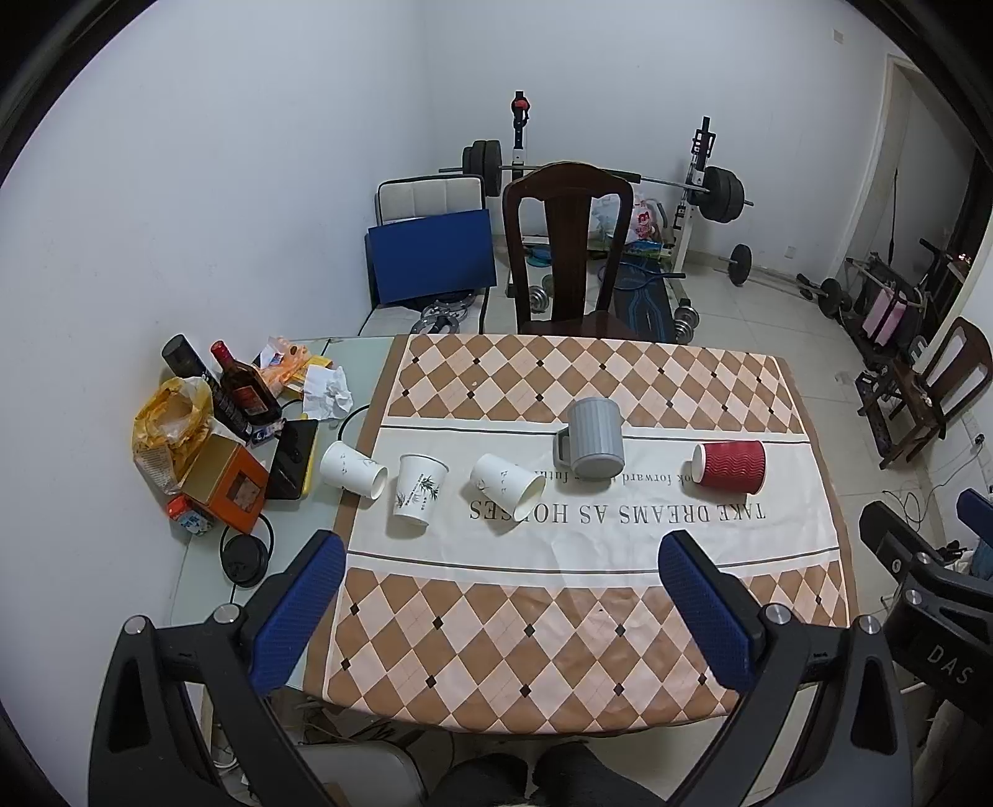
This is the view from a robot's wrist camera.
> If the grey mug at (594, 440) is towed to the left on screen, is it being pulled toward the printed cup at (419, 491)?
yes
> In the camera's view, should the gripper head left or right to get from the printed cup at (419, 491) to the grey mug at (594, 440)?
right
